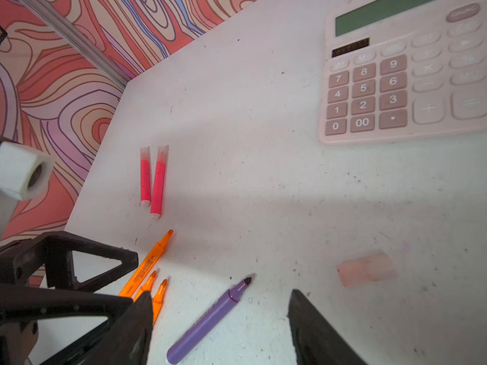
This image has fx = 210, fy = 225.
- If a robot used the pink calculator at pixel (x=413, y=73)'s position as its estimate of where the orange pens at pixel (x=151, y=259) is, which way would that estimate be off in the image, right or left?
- right
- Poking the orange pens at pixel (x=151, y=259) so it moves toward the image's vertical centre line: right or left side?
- left
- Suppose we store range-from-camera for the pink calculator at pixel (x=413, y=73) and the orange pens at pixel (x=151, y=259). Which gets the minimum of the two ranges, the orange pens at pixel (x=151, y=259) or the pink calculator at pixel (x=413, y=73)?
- the pink calculator
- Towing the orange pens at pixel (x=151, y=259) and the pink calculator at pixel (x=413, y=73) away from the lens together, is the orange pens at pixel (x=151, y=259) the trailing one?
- no
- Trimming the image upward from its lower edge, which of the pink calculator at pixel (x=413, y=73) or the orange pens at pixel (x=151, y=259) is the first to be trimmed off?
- the orange pens
